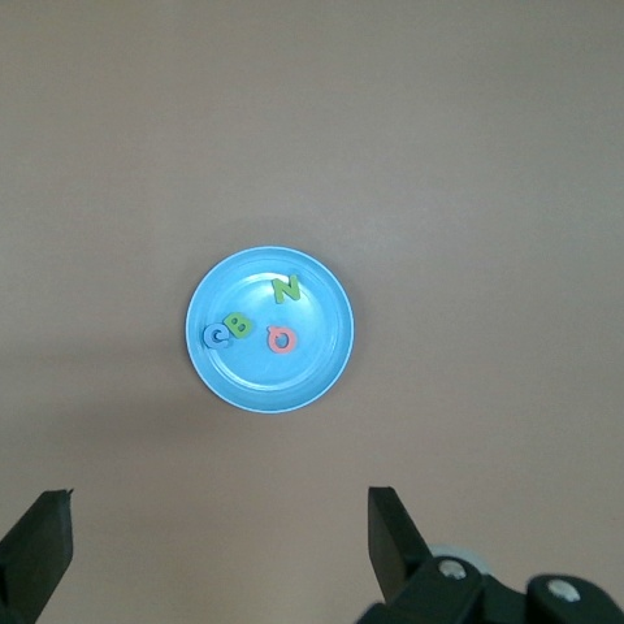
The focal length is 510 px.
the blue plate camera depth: 611 millimeters
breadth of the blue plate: 197 millimeters
